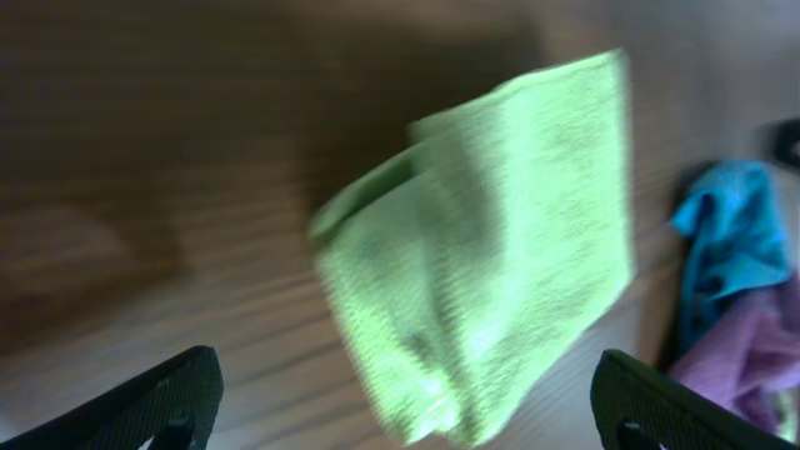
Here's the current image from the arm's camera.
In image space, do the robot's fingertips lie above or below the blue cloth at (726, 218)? below
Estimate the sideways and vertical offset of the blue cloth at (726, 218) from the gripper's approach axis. 10.6 inches right; 2.7 inches down
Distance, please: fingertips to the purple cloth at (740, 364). approx. 13.7 inches
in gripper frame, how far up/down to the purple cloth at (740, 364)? 6.3 inches down
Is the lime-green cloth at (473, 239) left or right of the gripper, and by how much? 1.0 inches right
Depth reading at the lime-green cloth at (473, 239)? approx. 5.7 inches
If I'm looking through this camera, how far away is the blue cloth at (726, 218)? approx. 13.1 inches
